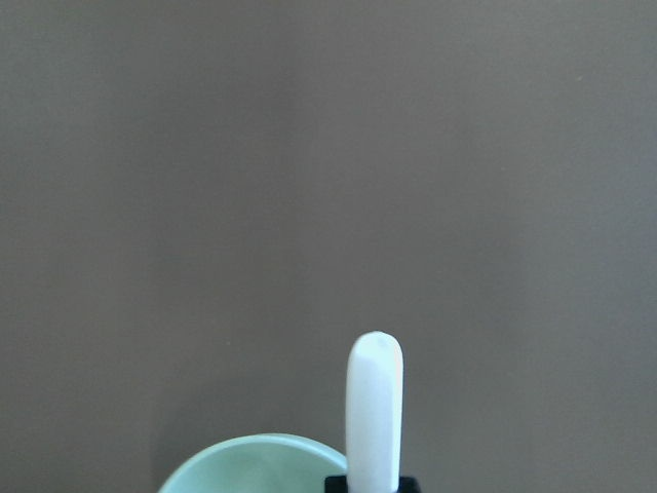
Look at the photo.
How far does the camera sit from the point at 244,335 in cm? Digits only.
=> 28.6
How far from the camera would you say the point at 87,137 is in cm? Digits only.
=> 32.3
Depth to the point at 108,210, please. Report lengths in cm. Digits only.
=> 31.4
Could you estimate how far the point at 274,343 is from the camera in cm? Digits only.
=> 28.2
